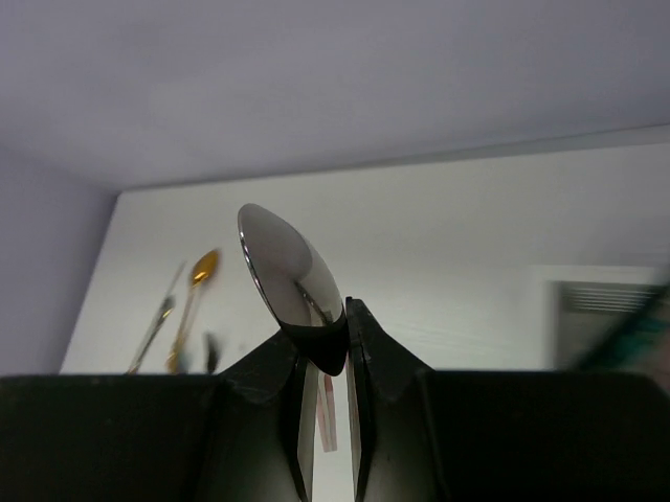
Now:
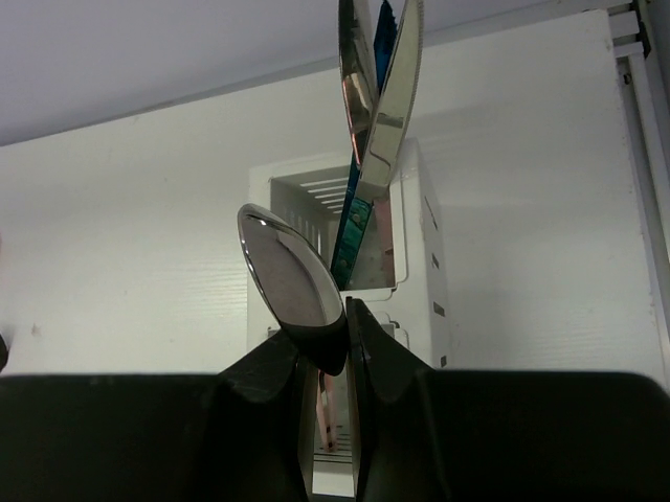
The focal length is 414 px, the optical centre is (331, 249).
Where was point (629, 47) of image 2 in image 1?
out of view
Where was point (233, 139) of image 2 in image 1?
[421, 214]
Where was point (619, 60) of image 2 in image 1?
out of view
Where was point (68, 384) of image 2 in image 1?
on the gripper
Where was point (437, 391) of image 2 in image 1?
on the gripper
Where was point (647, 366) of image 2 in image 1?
out of view
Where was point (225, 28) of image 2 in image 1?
[431, 119]
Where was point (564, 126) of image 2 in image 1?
out of view
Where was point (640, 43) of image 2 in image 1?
out of view
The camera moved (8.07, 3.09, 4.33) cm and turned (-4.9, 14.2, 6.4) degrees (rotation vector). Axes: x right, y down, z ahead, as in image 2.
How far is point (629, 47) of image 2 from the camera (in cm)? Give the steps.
Same point in image 1: out of view, so can't triangulate
Estimated depth: about 33.8 cm
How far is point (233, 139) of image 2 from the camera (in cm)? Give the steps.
Same point in image 1: (421, 214)
Lens distortion: small
Corrected for the turn = (421, 214) rotated by (4.9, -14.2, -6.4) degrees = (311, 175)
Shift in x = 311 - 233 = 78 px
Pixels from centre = 311 - 331 = -20 px
Depth = (focal length * move right - pixels from centre * move ahead) / shift = (414 * 8.07 - (-20) * 4.33) / 78 = (3340.98 - (-86.6)) / 78 = 3427.58 / 78 = 43.9 cm
